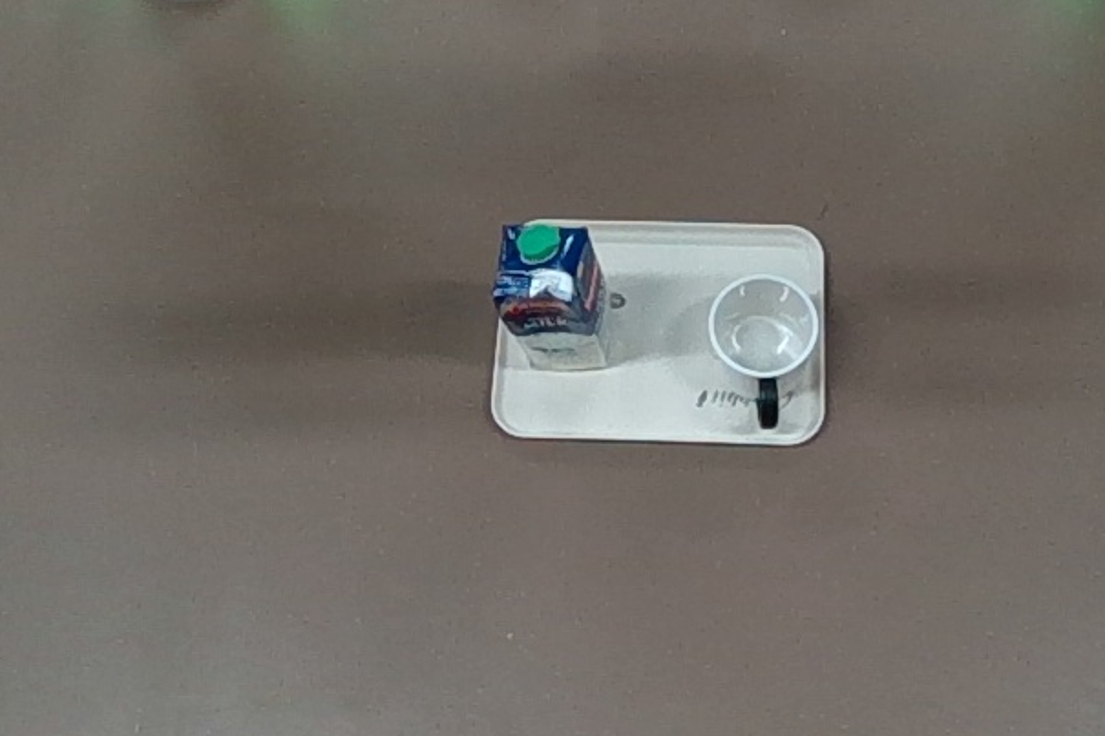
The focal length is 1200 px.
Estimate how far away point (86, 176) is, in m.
1.21
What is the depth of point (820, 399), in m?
1.10
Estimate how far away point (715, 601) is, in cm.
104.9
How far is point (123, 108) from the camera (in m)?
1.24
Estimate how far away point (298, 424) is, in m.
1.12
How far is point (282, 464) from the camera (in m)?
1.10
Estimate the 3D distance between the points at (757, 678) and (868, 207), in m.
0.46
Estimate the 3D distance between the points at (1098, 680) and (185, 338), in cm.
88.7
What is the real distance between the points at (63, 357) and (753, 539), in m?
0.68
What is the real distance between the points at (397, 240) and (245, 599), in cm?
36.6
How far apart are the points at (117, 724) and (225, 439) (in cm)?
25.9
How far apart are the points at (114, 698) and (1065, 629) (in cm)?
82.0
